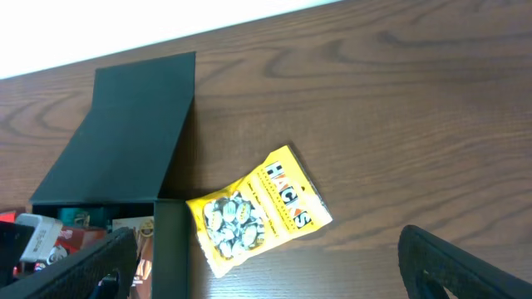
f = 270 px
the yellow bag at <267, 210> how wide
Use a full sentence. A grasp on the yellow bag at <267, 210> requires a jaw opening of about 0.097 m.
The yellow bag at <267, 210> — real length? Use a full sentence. At its longest, the yellow bag at <267, 210> measures roughly 0.171 m.
